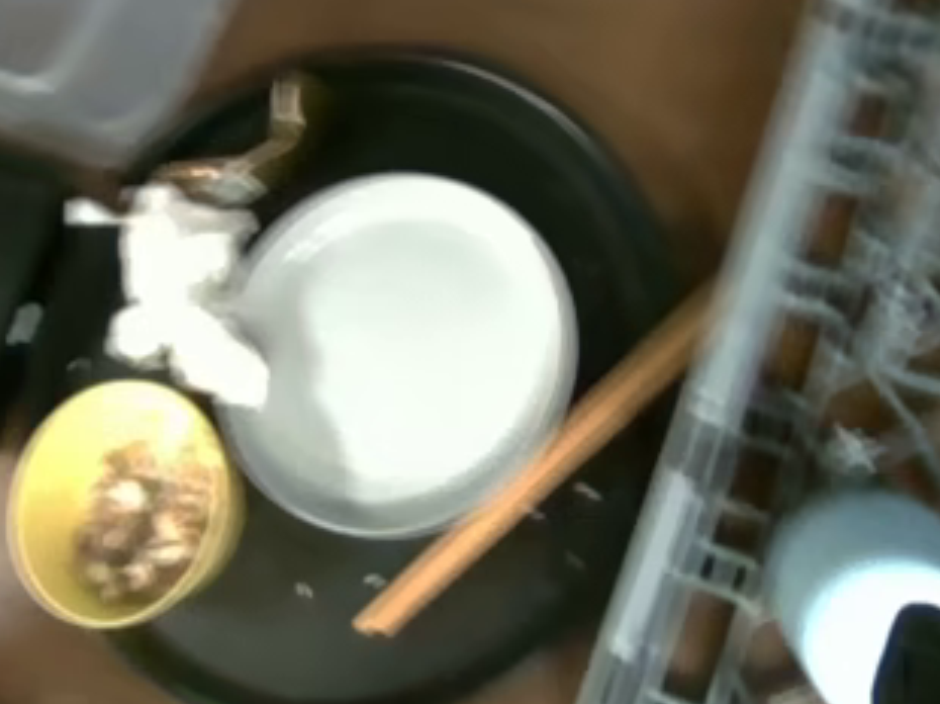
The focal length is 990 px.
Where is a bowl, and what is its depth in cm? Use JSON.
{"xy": [122, 414], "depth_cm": 52.2}
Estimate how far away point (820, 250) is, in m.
0.460
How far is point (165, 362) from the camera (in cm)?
54.5
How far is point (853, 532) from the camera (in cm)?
34.0
